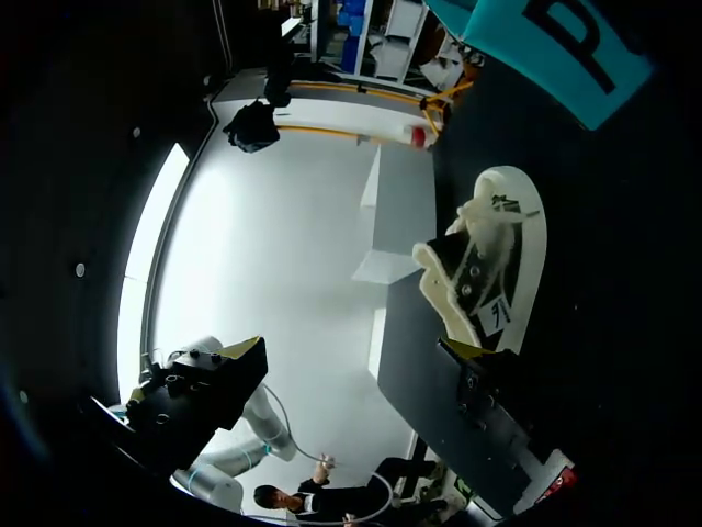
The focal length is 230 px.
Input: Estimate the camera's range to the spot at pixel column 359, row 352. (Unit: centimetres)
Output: About 160.0cm.
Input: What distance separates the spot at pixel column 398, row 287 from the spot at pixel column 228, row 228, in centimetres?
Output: 158.3cm
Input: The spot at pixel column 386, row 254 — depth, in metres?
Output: It's 0.470m away.
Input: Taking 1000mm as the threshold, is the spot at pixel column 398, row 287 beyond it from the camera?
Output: No.
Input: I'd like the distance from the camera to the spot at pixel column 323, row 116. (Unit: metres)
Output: Roughly 2.002m from the viewpoint.
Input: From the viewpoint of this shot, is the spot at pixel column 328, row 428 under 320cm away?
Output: Yes.
